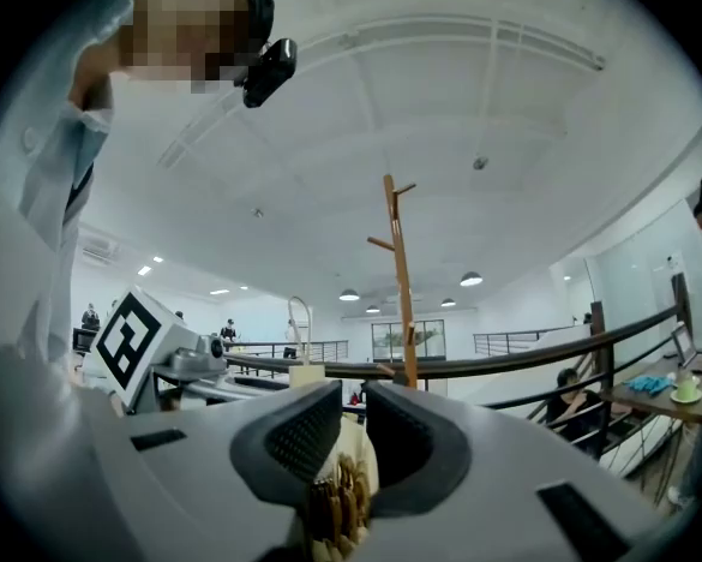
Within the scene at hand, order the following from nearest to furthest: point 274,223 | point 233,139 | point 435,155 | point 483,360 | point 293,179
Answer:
point 483,360 → point 233,139 → point 435,155 → point 293,179 → point 274,223

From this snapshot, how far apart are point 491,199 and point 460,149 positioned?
1.43 meters

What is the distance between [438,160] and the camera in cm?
230.4

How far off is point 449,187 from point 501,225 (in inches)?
73.47

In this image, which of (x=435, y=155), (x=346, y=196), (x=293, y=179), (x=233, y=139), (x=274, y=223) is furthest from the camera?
(x=274, y=223)

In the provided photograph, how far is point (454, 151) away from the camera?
2.13 meters

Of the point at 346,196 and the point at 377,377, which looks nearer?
the point at 377,377

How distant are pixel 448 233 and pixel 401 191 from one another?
4.01 m

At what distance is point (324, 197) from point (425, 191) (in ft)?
5.88

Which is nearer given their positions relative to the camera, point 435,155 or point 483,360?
point 483,360

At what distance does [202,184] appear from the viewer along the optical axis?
227.4cm

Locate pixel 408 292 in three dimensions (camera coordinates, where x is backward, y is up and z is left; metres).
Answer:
(-0.506, -0.032, -0.166)

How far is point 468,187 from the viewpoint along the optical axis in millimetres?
2713

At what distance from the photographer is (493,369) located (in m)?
0.63

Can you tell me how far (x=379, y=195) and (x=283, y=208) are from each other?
1.78m

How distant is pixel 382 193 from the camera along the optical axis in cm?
301.8

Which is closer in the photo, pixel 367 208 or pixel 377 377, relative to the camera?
pixel 377 377

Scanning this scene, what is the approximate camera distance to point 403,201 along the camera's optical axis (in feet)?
10.35

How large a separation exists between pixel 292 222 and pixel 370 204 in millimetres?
1612

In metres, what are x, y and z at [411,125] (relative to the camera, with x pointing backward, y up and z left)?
(-1.855, 2.005, -0.757)

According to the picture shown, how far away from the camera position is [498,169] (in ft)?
7.37

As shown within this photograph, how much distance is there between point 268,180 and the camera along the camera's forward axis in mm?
2557

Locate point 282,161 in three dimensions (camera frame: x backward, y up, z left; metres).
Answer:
(-2.288, 1.744, 0.994)
